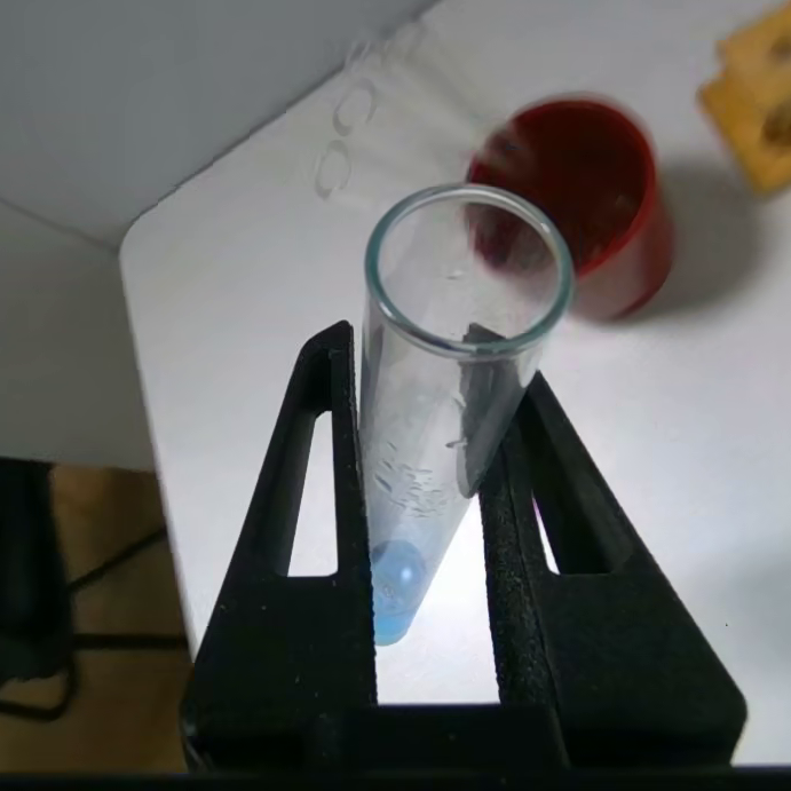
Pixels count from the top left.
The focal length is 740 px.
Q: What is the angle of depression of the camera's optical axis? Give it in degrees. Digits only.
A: 60
